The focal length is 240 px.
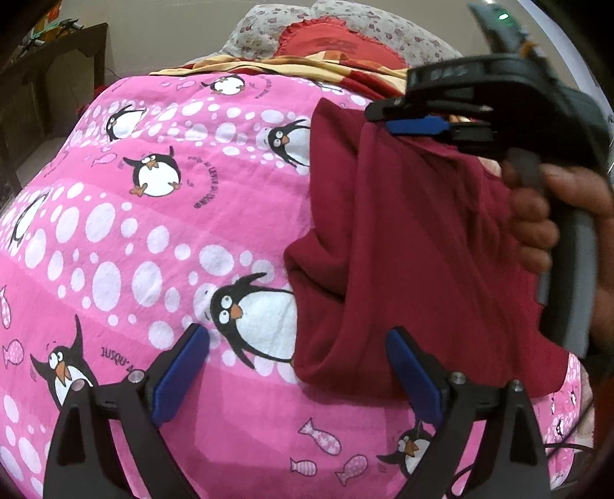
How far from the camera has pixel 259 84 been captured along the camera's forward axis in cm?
18.1

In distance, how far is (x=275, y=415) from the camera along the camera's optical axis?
3.69 inches

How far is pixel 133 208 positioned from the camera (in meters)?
0.109

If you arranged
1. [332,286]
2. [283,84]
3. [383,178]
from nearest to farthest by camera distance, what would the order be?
[332,286] < [383,178] < [283,84]

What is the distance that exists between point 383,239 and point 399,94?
0.805 feet

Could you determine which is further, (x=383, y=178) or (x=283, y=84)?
(x=283, y=84)

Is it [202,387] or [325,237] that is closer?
[202,387]

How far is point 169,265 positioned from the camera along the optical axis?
10.8 cm

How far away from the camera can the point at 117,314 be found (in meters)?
0.087

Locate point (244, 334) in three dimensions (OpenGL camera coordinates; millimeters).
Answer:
(-26, -35, -109)

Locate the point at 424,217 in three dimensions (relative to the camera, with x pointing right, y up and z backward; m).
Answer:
(0.087, 0.030, -0.141)

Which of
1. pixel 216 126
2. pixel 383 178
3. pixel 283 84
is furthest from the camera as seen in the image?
pixel 283 84

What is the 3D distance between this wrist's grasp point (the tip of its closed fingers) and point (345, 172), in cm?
10.0

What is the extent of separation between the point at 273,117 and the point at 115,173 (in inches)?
5.20

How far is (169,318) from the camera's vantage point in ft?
0.321

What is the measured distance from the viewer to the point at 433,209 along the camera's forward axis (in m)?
0.146

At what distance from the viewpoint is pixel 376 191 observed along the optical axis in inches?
5.39

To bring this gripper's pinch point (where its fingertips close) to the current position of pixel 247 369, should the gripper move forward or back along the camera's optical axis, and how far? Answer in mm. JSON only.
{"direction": "back", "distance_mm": 29}

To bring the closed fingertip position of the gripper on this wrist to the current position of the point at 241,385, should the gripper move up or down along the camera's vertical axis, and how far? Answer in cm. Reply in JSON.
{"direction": "down", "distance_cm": 2.2}

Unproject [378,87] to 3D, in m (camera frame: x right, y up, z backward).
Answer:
(0.105, 0.224, -0.226)

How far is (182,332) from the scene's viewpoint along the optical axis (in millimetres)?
98

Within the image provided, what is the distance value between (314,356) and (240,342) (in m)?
0.037

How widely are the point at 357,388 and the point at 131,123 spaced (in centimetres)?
28.6

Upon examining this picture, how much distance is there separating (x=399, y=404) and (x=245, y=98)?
26.4 centimetres

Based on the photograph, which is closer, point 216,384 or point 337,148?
point 216,384

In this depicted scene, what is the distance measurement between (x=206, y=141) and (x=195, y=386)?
167mm

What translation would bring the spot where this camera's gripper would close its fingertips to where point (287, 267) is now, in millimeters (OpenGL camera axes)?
(-5, 32, -3)
